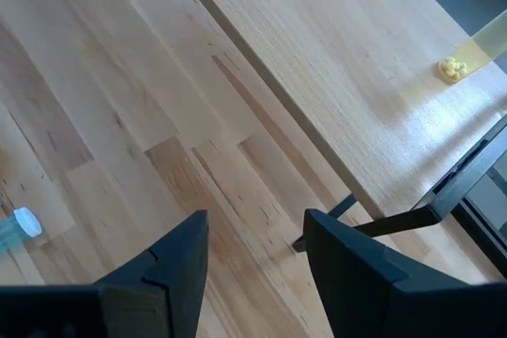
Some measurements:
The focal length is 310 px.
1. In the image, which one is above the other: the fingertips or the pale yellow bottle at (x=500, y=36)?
the pale yellow bottle at (x=500, y=36)
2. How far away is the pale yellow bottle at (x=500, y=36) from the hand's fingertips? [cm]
22 centimetres
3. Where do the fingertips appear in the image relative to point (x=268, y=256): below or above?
above
